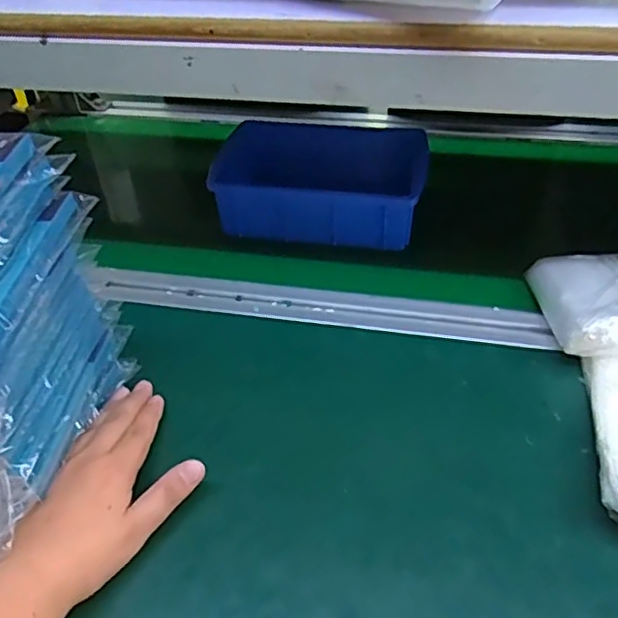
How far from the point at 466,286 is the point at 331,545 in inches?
11.11

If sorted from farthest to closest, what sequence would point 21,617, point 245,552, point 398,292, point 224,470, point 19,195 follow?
point 398,292 > point 224,470 > point 245,552 > point 19,195 > point 21,617

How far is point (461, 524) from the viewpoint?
1.285ft

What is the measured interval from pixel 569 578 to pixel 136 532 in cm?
25.7

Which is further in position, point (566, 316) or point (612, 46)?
point (566, 316)

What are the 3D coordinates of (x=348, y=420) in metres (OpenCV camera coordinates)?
(0.028, 0.080, 0.451)

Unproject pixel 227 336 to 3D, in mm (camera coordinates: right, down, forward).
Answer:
(-68, 23, 520)

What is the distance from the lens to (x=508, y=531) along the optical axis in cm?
38.8

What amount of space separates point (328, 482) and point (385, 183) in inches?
13.77

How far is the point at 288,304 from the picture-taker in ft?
1.802

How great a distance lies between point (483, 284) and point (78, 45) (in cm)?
38.3

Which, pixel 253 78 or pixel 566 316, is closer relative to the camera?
pixel 253 78

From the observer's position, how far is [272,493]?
0.408 meters

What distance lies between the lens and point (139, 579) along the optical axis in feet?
1.237

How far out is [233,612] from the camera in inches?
14.10

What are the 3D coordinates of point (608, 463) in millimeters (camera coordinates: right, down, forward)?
(187, 97, 391)

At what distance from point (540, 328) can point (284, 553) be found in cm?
27.4

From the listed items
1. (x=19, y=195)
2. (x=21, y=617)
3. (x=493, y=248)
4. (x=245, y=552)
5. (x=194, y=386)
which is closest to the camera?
(x=21, y=617)

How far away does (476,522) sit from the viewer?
392 millimetres

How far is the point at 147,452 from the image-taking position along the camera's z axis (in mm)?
421

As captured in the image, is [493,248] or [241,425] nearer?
[241,425]

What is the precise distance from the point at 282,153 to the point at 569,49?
0.329 metres

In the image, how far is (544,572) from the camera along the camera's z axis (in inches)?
14.49
